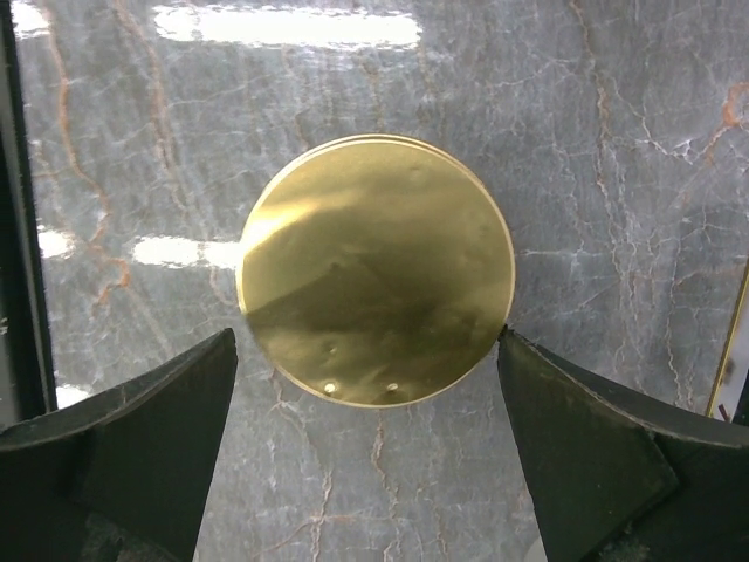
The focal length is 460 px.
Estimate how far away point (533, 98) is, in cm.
18.6
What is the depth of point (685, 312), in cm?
20.4
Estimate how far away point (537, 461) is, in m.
0.115
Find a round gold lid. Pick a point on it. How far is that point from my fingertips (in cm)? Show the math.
Where the fingertips would meet: pixel (366, 346), depth ≈ 14.9 cm
Round gold lid: pixel (376, 274), depth ≈ 13.4 cm
Forward = object depth - fingertip depth = 13.4 - 14.9 = -1.5 cm
Right of the fingertips ≈ 0.3 cm
Down from the fingertips ≈ -2.3 cm
Straight-line distance = √(forward² + right² + down²) = √((-1.5)² + 0.3² + (-2.3)²) = 2.8 cm
